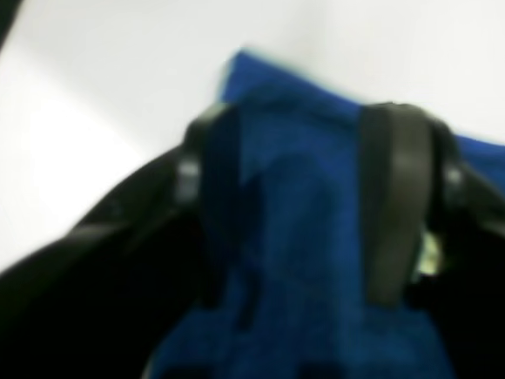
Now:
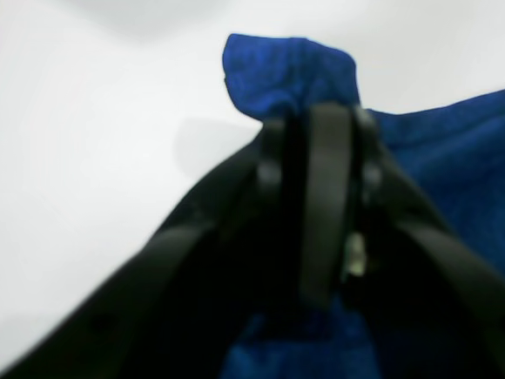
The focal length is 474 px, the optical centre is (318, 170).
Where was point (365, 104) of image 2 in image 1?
hidden
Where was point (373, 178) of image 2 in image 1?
on the gripper
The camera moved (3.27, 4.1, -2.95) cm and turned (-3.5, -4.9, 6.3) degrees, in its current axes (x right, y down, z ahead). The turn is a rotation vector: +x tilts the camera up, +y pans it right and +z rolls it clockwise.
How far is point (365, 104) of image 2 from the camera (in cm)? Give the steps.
Same point in image 1: hidden, so can't triangulate
Depth by eye ≈ 17.2 cm
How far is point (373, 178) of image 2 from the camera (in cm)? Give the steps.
Same point in image 1: it moves with the camera, so can't triangulate
Depth by eye ≈ 9.5 cm
